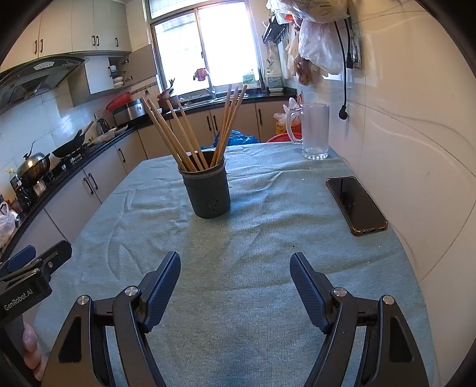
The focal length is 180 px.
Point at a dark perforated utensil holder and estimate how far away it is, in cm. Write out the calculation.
Position in the image: (207, 187)
Edges: (188, 194), (228, 185)
Span in the image = sqrt((228 - 188)^2 + (194 - 185)^2) = 41 px
Actual span ≈ 7.1 cm
Depth = focal length * actual span / span in the image = 180 * 7.1 / 41 = 31.2 cm
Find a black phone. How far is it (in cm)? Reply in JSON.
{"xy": [364, 218], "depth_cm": 26.1}
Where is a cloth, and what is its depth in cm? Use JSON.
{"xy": [235, 324], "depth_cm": 18.1}
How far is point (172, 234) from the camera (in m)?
0.316
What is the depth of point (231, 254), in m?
0.266
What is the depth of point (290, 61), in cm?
81.7
